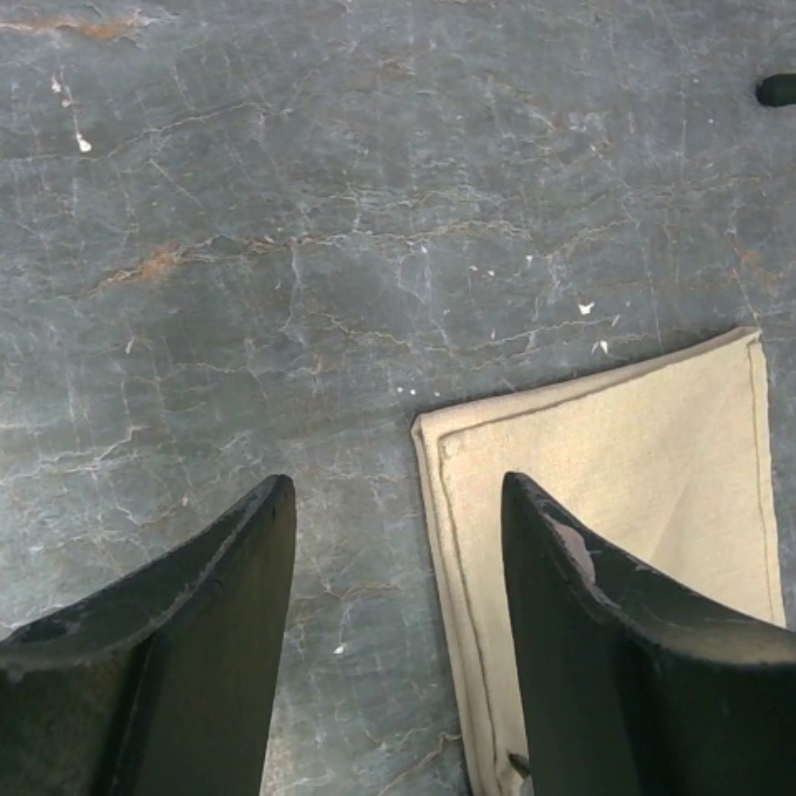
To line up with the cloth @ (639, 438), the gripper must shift right.
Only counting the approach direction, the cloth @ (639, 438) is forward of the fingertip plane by 0.17 meters.
